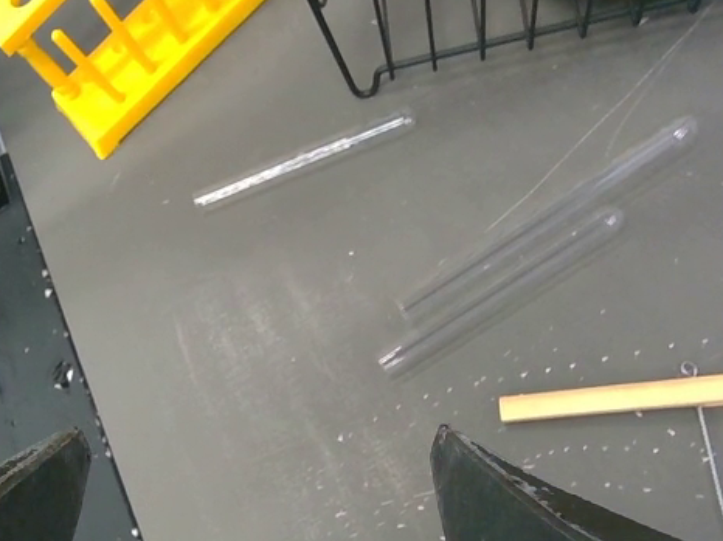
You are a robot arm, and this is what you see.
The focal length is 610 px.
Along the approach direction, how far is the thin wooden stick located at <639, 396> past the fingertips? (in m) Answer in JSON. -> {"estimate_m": 0.088}
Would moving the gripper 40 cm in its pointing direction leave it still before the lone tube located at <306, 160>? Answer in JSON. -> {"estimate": false}
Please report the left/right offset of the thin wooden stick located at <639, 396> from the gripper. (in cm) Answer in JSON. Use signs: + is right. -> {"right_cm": 17.5}
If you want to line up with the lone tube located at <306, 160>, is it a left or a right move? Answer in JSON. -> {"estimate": "right"}
